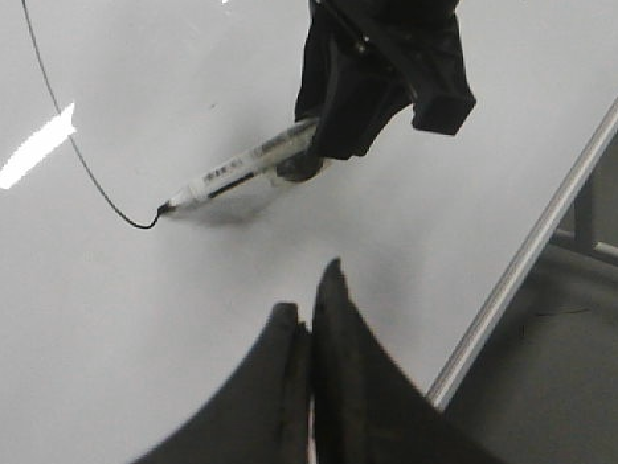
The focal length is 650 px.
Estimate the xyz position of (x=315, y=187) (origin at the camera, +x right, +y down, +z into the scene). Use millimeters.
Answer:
(4, -29, 410)

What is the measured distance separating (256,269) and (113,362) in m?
0.10

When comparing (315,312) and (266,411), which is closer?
(266,411)

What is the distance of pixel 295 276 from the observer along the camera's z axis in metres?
0.40

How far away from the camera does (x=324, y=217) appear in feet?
1.35

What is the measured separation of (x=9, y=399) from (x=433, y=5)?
0.878ft

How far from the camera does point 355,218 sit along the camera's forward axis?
0.42 metres

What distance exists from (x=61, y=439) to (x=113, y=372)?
3.9 cm

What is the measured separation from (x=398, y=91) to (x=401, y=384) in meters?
0.19

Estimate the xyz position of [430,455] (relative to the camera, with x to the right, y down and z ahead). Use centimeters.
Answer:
(1.4, 2.5, 7.5)

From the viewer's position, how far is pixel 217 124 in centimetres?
38.2

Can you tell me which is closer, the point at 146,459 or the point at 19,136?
the point at 146,459

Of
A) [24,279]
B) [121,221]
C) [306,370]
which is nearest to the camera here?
[306,370]

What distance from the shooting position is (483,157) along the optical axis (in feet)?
1.57

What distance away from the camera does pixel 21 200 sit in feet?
1.08

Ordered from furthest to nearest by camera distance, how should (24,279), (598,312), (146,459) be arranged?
(598,312), (24,279), (146,459)

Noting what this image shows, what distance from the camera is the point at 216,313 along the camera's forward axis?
1.235 feet

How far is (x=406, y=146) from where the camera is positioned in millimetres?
445

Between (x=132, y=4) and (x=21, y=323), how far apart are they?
0.18 m

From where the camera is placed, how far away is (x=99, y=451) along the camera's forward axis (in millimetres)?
343

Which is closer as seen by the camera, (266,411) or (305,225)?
(266,411)

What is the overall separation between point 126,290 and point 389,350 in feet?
0.58

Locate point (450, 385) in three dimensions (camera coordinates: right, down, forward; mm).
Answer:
(97, 105, 449)
